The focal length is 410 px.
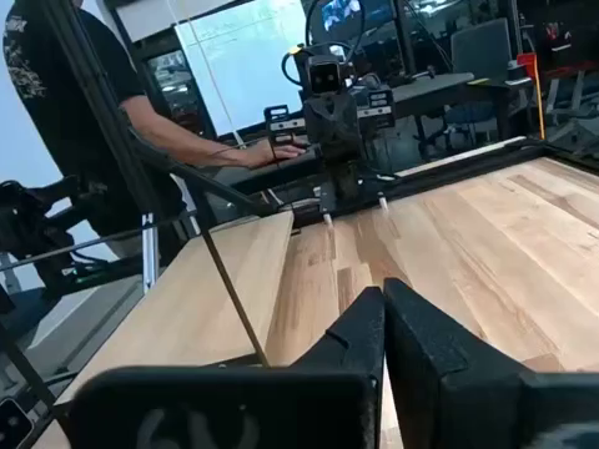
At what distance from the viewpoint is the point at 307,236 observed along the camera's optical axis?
72.0 centimetres

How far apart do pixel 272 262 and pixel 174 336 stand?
15.3cm

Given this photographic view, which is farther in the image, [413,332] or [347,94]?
[347,94]

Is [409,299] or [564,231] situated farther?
[564,231]

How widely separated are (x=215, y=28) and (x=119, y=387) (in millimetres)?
2954

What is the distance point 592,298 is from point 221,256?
1.567ft

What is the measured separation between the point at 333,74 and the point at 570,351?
1.463 feet

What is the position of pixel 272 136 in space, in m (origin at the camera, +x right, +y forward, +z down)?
(-0.037, 0.596, -0.127)

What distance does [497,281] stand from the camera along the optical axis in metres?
0.41

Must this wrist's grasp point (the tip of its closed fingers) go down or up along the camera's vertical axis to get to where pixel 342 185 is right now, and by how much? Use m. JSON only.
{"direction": "up", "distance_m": 0.092}

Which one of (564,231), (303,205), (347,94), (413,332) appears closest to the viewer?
(413,332)

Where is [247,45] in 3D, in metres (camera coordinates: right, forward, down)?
(-0.327, 2.668, -1.155)

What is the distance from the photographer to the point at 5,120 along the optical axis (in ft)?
7.12

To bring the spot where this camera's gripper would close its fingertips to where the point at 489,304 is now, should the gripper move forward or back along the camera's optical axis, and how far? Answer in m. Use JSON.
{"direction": "forward", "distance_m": 0.272}

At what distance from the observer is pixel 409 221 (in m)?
0.63

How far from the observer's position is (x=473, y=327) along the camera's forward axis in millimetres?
357

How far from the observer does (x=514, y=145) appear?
761 mm

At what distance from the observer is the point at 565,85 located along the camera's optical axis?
2.21 m

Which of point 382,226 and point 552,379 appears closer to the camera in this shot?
point 552,379

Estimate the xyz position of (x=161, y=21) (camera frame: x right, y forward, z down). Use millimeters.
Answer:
(-880, 2718, -1307)

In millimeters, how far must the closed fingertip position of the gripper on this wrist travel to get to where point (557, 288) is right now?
345

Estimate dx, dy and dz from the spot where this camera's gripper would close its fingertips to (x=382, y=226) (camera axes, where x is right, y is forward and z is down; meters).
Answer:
(0.113, 0.542, -0.016)

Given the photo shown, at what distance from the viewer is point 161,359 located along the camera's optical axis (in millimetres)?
410

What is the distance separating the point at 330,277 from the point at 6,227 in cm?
61.5

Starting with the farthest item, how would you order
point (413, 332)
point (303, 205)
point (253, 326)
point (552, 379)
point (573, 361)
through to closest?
point (303, 205) > point (253, 326) > point (573, 361) > point (413, 332) > point (552, 379)

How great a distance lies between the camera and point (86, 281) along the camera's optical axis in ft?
2.79

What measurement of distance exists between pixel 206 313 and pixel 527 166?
0.59 m
